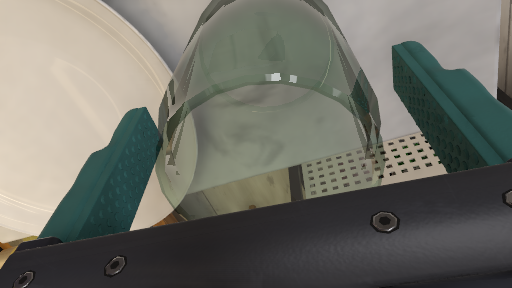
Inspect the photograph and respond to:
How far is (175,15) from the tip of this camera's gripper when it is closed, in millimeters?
74

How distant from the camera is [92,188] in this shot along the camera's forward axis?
0.11 meters

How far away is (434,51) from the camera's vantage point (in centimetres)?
19.3

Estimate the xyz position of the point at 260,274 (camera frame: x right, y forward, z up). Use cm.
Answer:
(0.1, 5.7, -2.1)

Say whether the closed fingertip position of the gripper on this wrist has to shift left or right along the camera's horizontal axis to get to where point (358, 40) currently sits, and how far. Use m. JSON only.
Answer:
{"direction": "right", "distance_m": 0.052}

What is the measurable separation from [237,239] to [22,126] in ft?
0.70

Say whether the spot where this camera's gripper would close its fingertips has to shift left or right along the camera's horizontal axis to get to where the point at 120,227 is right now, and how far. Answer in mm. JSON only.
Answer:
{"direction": "left", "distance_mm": 51}

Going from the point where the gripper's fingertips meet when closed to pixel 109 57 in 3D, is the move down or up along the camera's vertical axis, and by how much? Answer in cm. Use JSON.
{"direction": "up", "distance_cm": 2.7}

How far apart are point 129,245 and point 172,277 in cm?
1.4

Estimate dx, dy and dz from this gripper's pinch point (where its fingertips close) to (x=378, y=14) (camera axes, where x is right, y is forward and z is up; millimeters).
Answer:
(59, 30, 47)

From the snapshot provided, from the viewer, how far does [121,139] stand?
0.14 meters

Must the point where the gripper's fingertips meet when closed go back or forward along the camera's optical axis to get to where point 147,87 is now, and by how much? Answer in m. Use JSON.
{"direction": "forward", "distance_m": 0.045}

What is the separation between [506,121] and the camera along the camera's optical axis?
0.282 feet

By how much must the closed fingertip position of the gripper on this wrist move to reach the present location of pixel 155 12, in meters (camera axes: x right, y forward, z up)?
(-0.058, 0.031, 0.049)

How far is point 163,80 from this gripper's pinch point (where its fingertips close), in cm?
6.7

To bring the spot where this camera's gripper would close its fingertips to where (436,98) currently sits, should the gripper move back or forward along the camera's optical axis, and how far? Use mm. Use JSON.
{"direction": "back", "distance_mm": 49}

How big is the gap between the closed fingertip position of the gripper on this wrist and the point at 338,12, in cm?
6.9

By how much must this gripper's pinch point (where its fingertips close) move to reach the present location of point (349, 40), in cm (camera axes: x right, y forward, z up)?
(4.7, 3.9, 3.6)

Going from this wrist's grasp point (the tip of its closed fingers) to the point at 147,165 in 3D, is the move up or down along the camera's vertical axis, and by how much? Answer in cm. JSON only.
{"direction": "down", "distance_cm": 2.9}

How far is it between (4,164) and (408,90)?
0.846 feet
